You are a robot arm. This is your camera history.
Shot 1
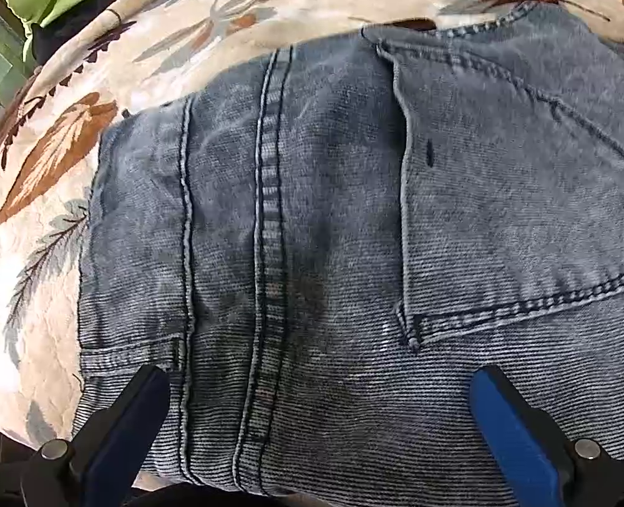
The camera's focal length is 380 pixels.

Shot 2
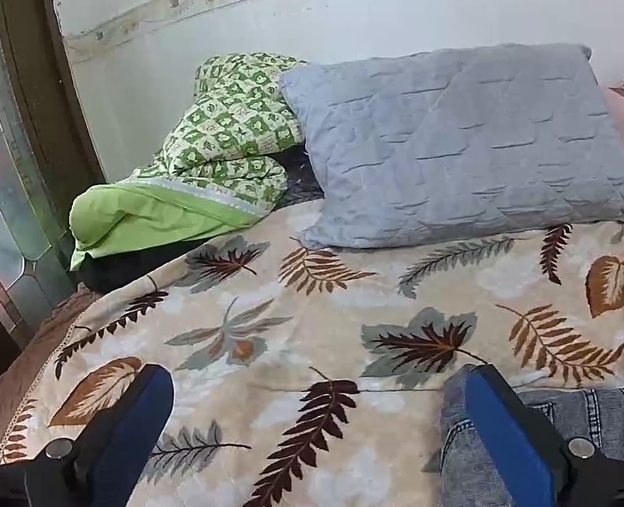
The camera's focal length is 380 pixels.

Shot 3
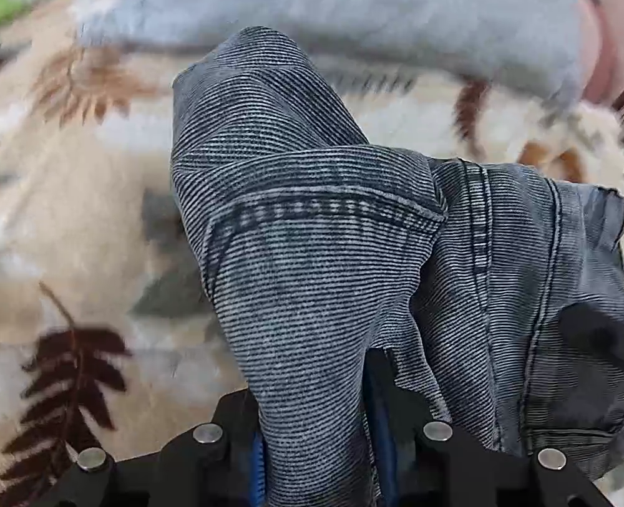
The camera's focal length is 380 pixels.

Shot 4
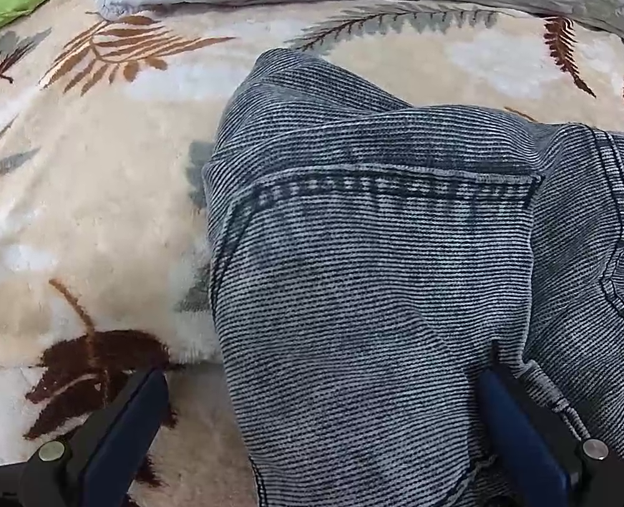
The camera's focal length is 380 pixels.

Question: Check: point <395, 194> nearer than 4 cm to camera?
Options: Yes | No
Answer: No

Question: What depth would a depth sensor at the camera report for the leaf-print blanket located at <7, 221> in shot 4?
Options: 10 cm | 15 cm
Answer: 15 cm

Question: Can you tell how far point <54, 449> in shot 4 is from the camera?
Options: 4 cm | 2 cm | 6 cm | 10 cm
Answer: 6 cm

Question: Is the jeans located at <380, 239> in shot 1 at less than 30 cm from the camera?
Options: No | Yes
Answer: Yes

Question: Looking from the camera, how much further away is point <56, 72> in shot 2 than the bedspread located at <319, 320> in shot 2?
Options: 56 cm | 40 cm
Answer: 40 cm

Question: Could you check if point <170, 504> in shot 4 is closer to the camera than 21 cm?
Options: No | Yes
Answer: Yes

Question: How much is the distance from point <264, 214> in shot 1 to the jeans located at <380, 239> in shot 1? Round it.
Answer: 4 cm

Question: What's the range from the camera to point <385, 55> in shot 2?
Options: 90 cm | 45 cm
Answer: 90 cm

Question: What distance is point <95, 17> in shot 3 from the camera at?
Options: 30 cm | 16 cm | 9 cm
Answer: 30 cm

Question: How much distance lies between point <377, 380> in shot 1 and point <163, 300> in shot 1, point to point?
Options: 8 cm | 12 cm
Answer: 8 cm

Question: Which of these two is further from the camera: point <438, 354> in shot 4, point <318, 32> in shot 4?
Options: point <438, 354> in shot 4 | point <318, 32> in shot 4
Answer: point <318, 32> in shot 4

